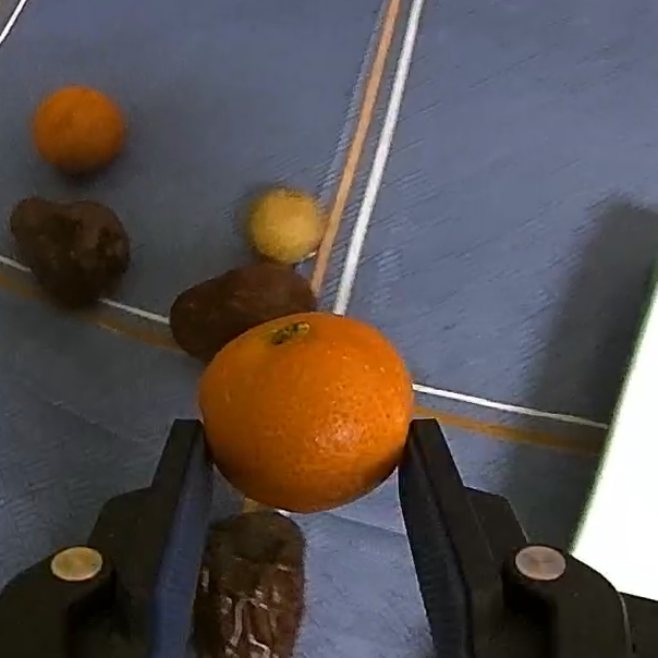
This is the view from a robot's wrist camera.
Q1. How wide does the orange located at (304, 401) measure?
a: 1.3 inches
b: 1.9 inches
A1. a: 1.3 inches

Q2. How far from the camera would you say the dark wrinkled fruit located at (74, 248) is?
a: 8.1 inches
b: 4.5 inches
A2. a: 8.1 inches

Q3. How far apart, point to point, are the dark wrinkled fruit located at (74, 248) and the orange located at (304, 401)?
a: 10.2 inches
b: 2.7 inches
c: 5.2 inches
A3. c: 5.2 inches

